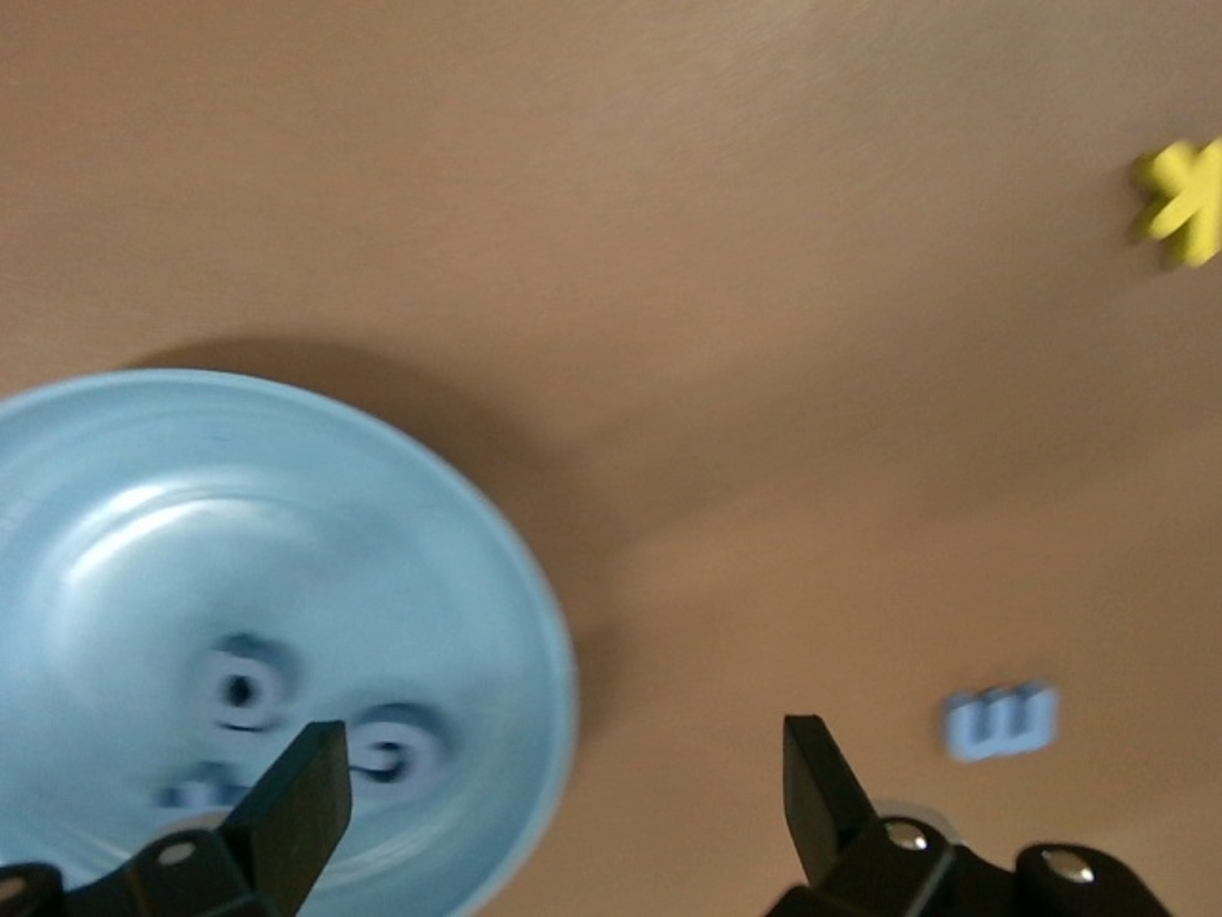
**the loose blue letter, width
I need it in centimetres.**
2.5 cm.

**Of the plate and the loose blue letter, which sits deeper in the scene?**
The loose blue letter.

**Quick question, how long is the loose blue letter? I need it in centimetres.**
4.1 cm.

